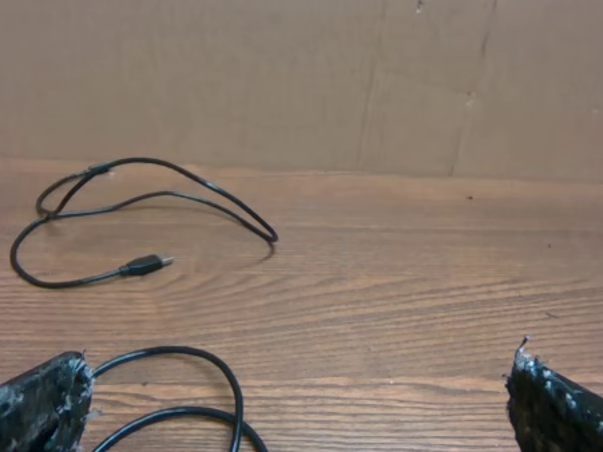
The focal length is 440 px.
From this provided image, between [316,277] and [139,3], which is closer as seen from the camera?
[316,277]

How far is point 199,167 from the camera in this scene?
60.1 centimetres

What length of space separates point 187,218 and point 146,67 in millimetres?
214

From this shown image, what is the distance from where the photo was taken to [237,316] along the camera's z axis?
35.3 centimetres

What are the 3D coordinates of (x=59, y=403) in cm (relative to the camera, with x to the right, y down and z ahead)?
(-4.7, 3.4, 8.4)

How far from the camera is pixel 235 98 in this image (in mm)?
573

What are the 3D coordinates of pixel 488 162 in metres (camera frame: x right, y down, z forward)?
(0.282, -0.096, 0.650)

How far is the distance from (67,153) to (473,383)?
56.3cm

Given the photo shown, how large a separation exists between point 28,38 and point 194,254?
35.0cm

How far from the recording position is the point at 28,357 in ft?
0.98

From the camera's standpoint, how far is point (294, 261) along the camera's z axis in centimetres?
42.5

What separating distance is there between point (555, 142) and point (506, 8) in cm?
21.6

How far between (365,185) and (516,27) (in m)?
0.28

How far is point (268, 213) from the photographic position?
504 millimetres

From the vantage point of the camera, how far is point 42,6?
50.3 cm

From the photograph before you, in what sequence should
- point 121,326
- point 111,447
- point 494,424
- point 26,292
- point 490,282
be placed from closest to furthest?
point 111,447 → point 494,424 → point 121,326 → point 26,292 → point 490,282

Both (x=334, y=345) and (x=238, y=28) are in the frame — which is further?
(x=238, y=28)

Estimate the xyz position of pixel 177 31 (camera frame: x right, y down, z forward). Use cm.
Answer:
(-15.2, -23.8, 52.9)

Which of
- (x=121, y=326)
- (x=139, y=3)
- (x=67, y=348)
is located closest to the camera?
(x=67, y=348)

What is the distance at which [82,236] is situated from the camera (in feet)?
1.43

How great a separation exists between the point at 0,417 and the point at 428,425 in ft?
0.88

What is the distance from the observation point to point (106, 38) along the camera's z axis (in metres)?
0.53
